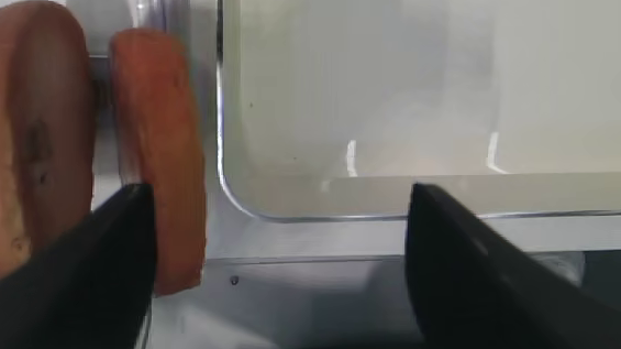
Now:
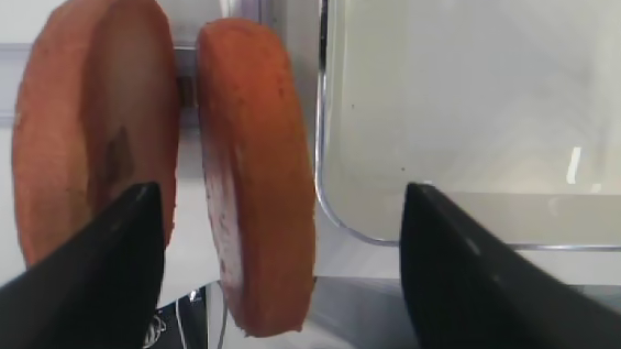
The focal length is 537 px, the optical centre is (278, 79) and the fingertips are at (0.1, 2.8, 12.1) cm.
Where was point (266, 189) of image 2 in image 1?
[167, 158]
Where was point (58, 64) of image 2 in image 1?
out of view
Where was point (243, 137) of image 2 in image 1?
[145, 120]
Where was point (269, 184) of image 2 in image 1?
[169, 154]
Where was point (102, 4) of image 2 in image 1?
[24, 15]
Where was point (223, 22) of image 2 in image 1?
[131, 30]
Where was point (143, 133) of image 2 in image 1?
[61, 124]
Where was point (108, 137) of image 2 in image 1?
[29, 122]
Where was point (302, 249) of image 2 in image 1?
[195, 206]
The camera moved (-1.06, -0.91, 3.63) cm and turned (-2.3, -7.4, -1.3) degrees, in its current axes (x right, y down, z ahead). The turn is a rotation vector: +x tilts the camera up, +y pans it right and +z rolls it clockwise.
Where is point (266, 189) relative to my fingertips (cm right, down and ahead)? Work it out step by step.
In image 1: (167, 158)
Lens distortion: small
Without the rotation = (167, 158) rotated by (2.3, 7.4, 1.3) degrees = (237, 133)
Shift in y = 133 − 189 = -56 px
Pixels from centre = 133 − 79 = 54 px
Depth = (focal length × move down − pixels from centre × move ahead) ÷ shift = (537 × (-0.91) − 54 × 3.63) ÷ (-56) = (-488.67 − 196.02) ÷ (-56) = -684.69 ÷ (-56) = 12.2 cm
Right of the camera = (x − centre x) × depth ÷ focal length = (266 − 278) × 12.2 ÷ 537 = -0.3 cm
Down from the camera = (y − centre y) × depth ÷ focal length = (189 − 79) × 12.2 ÷ 537 = 2.5 cm
From the fingertips = (right, down, depth) − fingertips = (-0.3, 2.5, 12.2) − (0.1, 2.8, 12.1) = (-0.4, -0.3, 0.1) cm
Between the fingers? yes
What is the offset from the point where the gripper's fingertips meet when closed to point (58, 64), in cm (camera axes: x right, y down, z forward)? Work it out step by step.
In image 1: out of view, so can't triangulate
Estimated depth ≈ 12.2 cm
Right of the camera = (x − centre x) × depth ÷ focal length = (58 − 278) × 12.2 ÷ 537 = -5.0 cm
Down from the camera = (y − centre y) × depth ÷ focal length = (64 − 79) × 12.2 ÷ 537 = -0.3 cm
From the fingertips = (right, down, depth) − fingertips = (-5.0, -0.3, 12.2) − (0.1, 2.8, 12.1) = (-5.1, -3.1, 0.1) cm
Between the fingers? no
